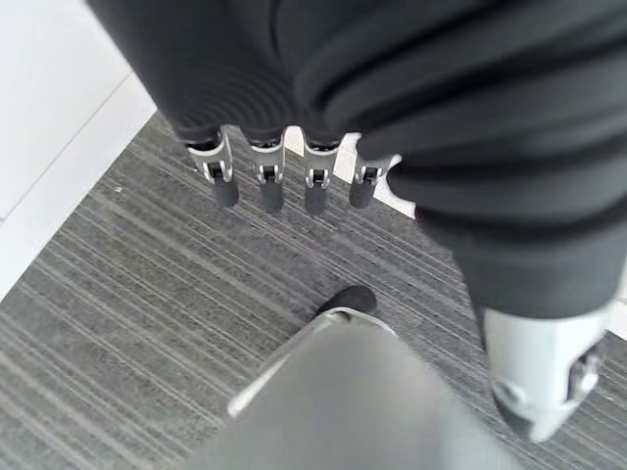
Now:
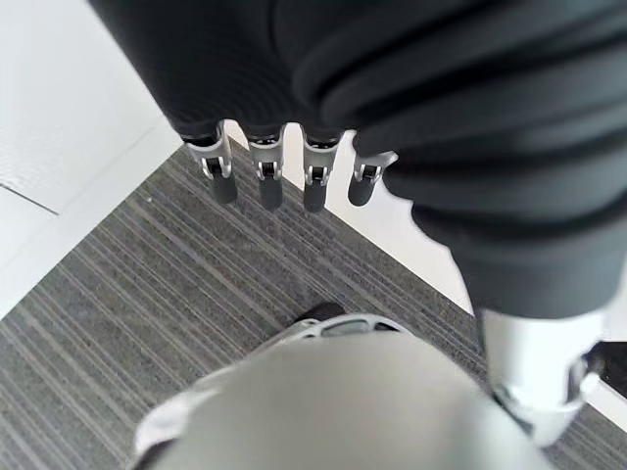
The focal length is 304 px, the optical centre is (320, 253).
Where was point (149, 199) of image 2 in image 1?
[118, 189]
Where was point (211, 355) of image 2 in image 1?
[221, 367]
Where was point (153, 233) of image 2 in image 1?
[129, 230]
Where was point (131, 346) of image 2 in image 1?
[123, 368]
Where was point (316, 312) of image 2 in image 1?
[341, 299]
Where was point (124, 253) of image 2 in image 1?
[97, 258]
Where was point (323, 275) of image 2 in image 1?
[342, 255]
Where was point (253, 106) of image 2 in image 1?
on the gripper
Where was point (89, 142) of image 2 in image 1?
[28, 120]
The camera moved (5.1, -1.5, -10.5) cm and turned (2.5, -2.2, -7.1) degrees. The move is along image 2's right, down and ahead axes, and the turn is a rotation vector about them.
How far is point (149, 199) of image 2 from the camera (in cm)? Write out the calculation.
Match in image 1: (118, 189)
Lens distortion: small
With the camera's turn undone = (118, 189) rotated by (-2.5, 2.2, 7.1) degrees = (144, 181)
Shift in y = 181 - 199 = -18 px
Pixels from centre = 181 - 253 = -72 px
Depth = (focal length * move down - pixels from centre * move ahead) / shift = (304 * (-1.5) - (-72) * (-10.5)) / (-18) = (-456 - 756) / (-18) = -1212 / (-18) = 67.3 cm
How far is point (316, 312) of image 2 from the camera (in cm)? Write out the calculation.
Match in image 1: (341, 299)
Lens distortion: small
With the camera's turn undone = (341, 299) rotated by (-2.5, 2.2, 7.1) degrees = (346, 316)
Shift in x = 346 - 316 = 30 px
Pixels from centre = 346 - 320 = 26 px
Depth = (focal length * move right - pixels from centre * move ahead) / shift = (304 * 5.1 - 26 * (-10.5)) / 30 = (1550.4 - (-273)) / 30 = 1823.4 / 30 = 60.8 cm
